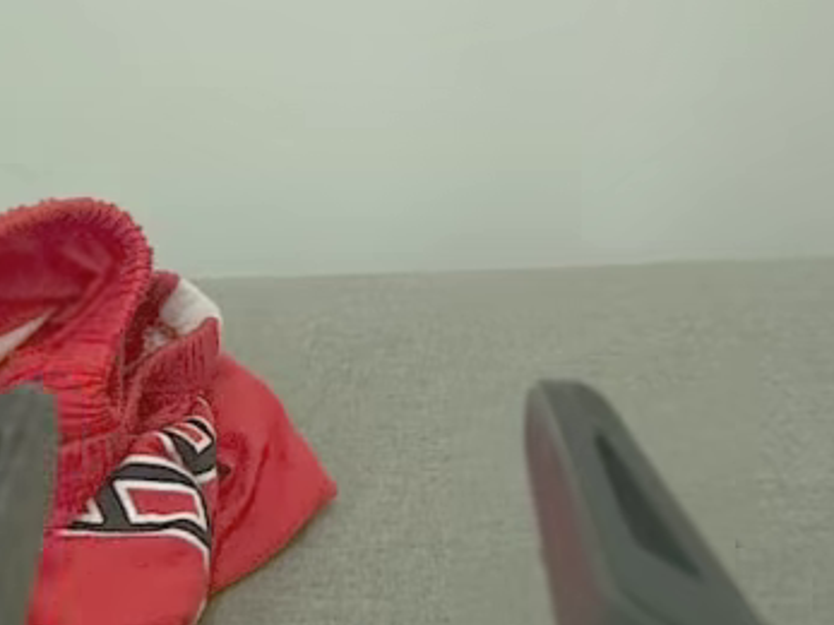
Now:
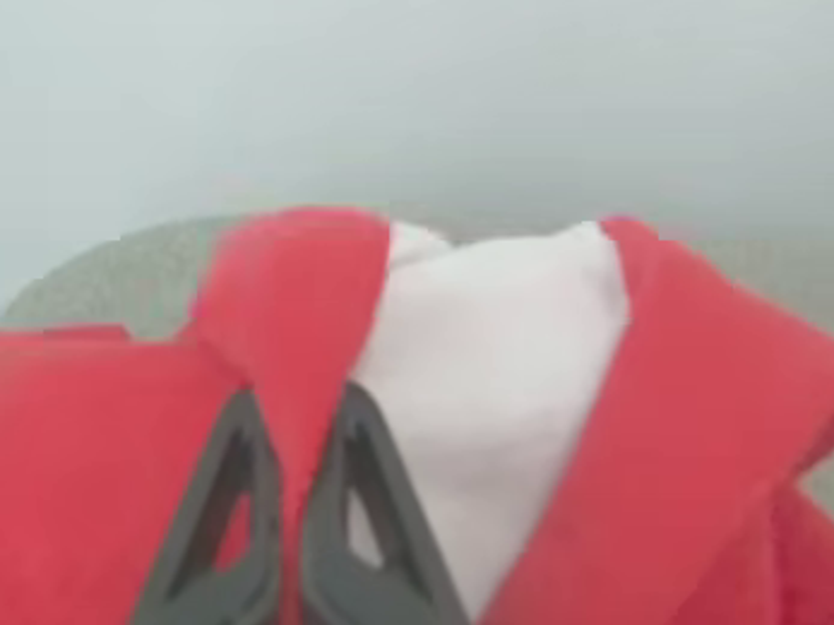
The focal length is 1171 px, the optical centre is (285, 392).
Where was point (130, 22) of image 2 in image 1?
out of view
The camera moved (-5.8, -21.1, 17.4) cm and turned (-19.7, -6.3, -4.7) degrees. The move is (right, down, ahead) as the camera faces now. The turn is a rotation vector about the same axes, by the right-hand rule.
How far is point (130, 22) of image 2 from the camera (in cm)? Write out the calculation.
Match in image 1: out of view, so can't triangulate
Depth ≈ 48.6 cm
